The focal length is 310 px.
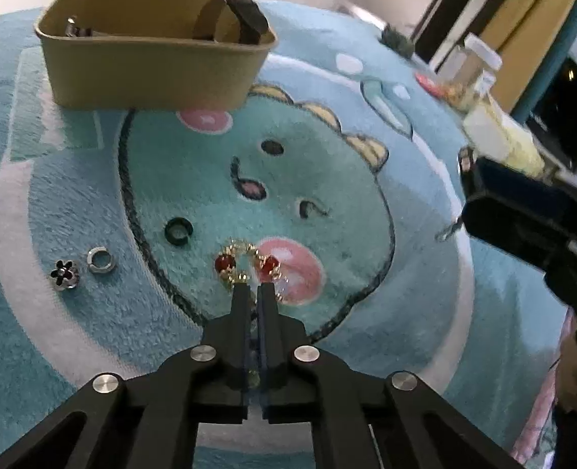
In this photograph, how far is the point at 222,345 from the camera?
0.086 meters

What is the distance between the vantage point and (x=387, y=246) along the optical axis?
19.0cm

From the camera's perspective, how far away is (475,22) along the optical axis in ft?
2.252

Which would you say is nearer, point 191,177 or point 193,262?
point 193,262

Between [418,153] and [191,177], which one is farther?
[418,153]

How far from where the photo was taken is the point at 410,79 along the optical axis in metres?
0.382

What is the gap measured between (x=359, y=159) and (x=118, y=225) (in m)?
0.171

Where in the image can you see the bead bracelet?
[250,265]

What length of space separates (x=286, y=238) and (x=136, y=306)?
3.26 inches

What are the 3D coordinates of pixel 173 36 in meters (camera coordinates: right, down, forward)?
(-0.097, -0.171, 0.221)

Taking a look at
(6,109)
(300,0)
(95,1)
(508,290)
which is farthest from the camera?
(300,0)

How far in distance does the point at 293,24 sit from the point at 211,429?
430mm

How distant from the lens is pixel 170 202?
14.9cm

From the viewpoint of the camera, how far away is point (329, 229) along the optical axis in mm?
180

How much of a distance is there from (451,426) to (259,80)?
10.18 inches

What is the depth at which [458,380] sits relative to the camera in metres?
0.158

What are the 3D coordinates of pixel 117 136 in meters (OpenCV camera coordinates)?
(-0.099, -0.057, 0.158)

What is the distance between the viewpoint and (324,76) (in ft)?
0.938
